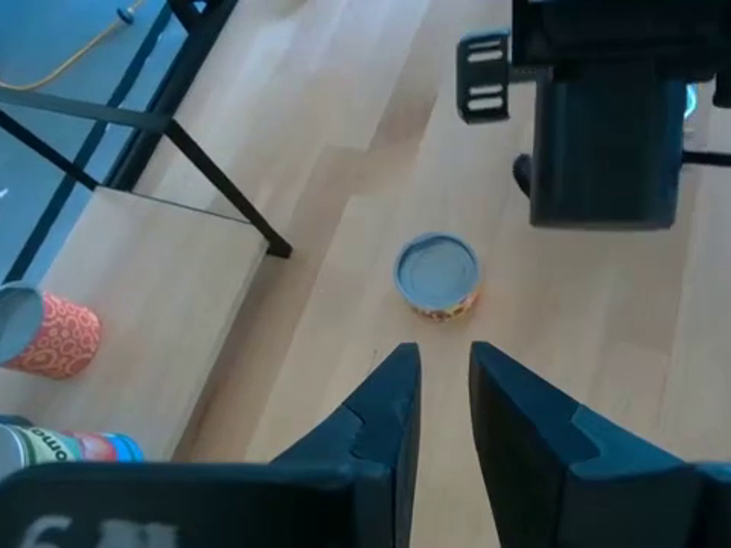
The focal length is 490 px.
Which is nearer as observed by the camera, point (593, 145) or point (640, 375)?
point (593, 145)

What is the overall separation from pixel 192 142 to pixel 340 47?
0.955 feet

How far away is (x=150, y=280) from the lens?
0.426 meters

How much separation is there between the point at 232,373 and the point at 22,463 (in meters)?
0.164

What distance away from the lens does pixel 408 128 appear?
0.471 metres

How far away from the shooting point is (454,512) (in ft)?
1.103

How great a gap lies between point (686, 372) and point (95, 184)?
1.727 ft

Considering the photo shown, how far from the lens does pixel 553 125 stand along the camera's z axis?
176 millimetres

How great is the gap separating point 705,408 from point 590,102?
26.0 centimetres

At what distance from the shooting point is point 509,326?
0.374 metres

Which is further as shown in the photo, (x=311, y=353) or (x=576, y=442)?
(x=311, y=353)

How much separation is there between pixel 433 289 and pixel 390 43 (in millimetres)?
297

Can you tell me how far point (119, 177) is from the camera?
0.523m

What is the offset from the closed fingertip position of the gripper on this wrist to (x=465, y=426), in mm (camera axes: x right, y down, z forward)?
(57, 92, 247)

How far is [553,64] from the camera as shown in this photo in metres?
0.173

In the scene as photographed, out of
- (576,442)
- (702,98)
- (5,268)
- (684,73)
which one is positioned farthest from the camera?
(5,268)

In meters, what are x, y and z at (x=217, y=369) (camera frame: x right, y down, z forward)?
(-0.126, 0.082, 0.428)

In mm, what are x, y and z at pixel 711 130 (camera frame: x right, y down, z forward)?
(285, -119, 388)

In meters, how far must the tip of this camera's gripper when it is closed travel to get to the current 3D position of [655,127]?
0.121

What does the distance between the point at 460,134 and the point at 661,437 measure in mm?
296

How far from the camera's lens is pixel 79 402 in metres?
0.399

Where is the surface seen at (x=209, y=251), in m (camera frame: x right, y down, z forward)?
(-0.130, -0.018, 0.422)

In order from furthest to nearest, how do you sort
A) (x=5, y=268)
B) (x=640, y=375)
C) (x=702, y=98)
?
1. (x=5, y=268)
2. (x=702, y=98)
3. (x=640, y=375)

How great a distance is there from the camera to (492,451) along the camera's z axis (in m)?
0.085

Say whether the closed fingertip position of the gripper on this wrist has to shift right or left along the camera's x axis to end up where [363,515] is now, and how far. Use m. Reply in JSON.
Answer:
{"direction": "left", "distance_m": 0.017}

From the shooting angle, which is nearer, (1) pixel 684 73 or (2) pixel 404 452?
(2) pixel 404 452

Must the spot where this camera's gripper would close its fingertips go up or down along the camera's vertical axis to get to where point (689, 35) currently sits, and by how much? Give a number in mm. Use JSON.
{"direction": "up", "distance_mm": 97}
